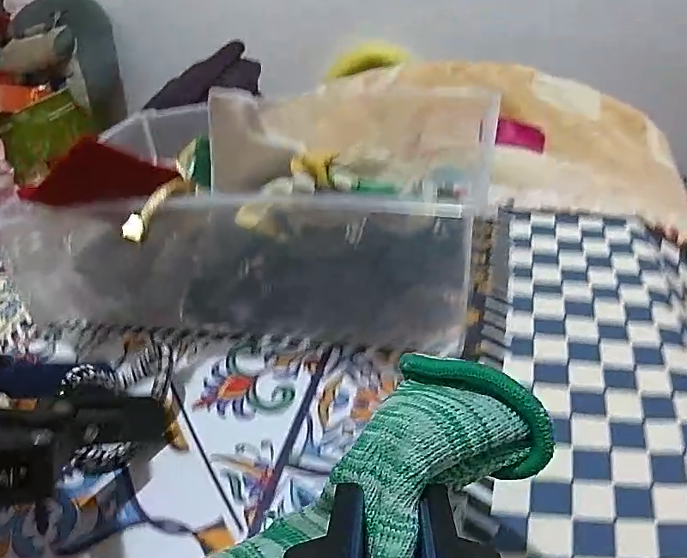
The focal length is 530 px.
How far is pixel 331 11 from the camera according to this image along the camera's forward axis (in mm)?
1495

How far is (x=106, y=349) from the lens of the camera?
10.17 inches

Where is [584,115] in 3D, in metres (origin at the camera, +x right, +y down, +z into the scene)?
(0.369, -0.272, 0.753)

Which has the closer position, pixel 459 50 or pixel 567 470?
pixel 567 470

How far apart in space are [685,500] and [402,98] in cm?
26.7

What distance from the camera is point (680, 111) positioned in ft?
4.495

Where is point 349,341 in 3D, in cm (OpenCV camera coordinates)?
(0.3, 2.7, 22.9)

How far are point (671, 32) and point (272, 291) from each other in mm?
1616

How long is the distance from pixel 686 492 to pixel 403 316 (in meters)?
0.129

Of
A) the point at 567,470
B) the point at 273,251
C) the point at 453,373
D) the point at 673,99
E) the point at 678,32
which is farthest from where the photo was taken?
the point at 673,99

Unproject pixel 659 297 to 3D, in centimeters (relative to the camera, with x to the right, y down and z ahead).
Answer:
(15.9, 0.4, 23.5)

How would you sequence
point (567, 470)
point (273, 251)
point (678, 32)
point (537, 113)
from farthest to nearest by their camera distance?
1. point (678, 32)
2. point (537, 113)
3. point (273, 251)
4. point (567, 470)

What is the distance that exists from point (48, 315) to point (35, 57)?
1739 mm

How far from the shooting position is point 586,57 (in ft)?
4.520

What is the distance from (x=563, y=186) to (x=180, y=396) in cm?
54.3

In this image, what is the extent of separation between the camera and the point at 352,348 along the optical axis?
23.2 cm

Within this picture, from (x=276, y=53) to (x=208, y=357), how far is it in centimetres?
157.5

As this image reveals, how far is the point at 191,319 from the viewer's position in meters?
0.250

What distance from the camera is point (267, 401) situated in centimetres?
21.0

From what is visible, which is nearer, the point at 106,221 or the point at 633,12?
the point at 106,221

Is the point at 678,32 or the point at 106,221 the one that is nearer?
the point at 106,221

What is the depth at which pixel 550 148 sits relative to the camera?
0.719m

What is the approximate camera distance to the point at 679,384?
187 millimetres
